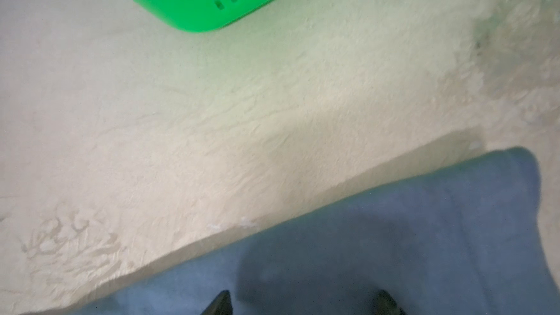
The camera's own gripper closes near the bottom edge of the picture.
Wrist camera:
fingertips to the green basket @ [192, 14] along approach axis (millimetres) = 68
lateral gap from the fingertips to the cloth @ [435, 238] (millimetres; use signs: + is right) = 59
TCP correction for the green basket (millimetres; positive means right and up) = [-52, 111]
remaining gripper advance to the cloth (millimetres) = 12
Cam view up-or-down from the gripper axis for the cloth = up
